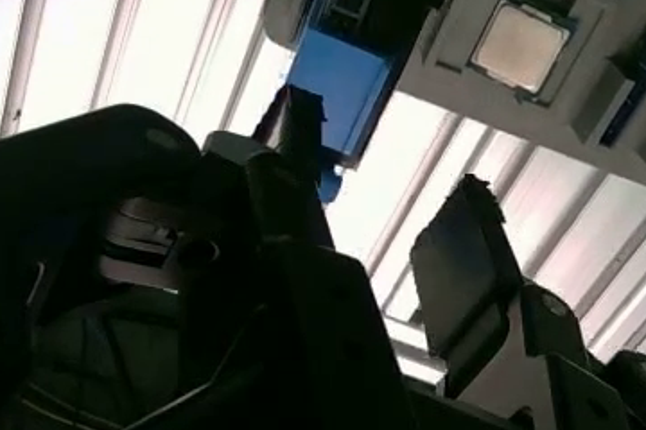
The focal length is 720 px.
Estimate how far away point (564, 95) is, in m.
0.32
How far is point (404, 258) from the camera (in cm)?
38.8
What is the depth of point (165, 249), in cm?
10.4
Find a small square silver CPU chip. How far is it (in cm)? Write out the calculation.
Pixel: (521, 45)
Edges: (502, 82), (537, 11)
Apparent size = sqrt((537 - 502)^2 + (82 - 11)^2) = 79 px
True size ≈ 3.3 cm
Depth = focal length * true size / apparent size = 720 * 3.3 / 79 = 30.1 cm
